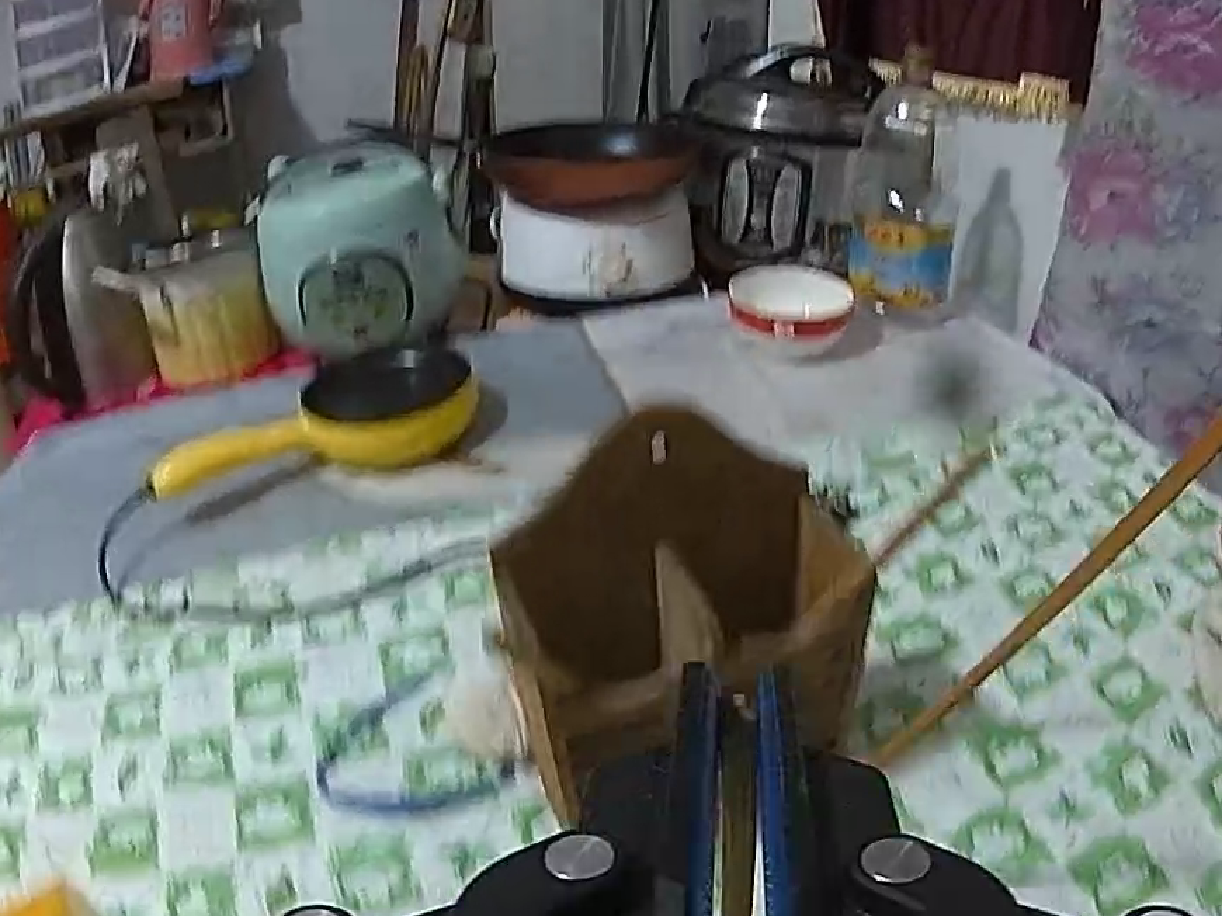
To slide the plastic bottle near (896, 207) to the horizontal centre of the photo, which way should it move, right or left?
left
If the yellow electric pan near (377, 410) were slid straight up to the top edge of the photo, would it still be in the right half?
no
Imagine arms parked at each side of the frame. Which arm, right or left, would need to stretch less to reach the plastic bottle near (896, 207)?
right
